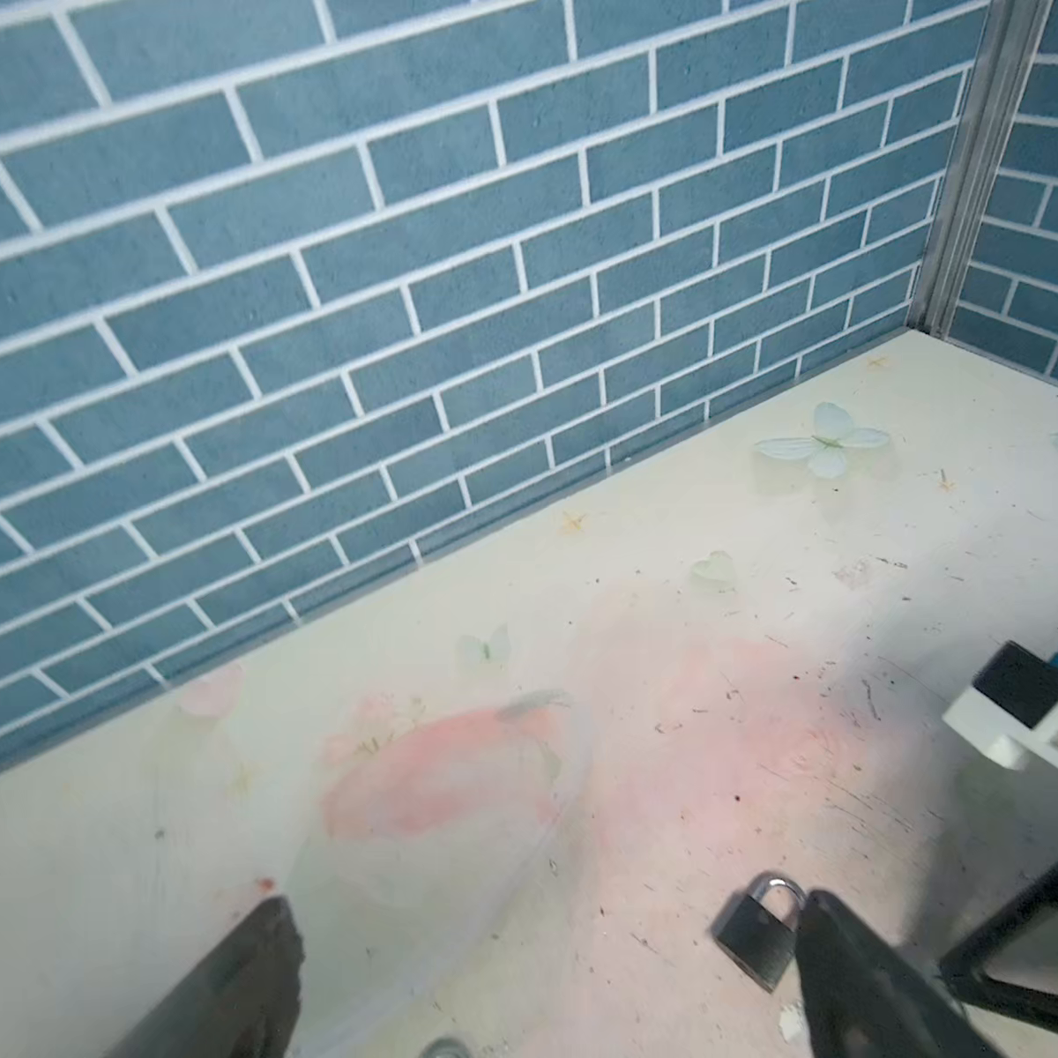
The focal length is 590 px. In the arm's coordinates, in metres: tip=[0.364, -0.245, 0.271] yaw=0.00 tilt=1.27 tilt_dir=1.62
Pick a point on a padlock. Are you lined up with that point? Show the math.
Padlock: at (756, 931)
Spot straight below the gripper: below the image
Offset right in the image ≈ 0.080 m
Offset up in the image ≈ 0.069 m
Image right, in the arm's axes = (cos(yaw), sin(yaw)) = (cos(0.00), sin(0.00)) = (1.000, 0.000)
Image up, in the arm's axes = (-sin(yaw), cos(yaw)) = (0.000, 1.000)
Move = offset right × image right + offset up × image up = 0.080 × (1.000, 0.000) + 0.069 × (0.000, 1.000) = (0.080, 0.069) m
Target = tip + move = (0.364, -0.245) + (0.080, 0.069) = (0.444, -0.176) m
Length of the move = √(0.080² + 0.069²) = 0.106 m
Lined up (within 0.02 m)? 0.106 ≥ 0.02, so no
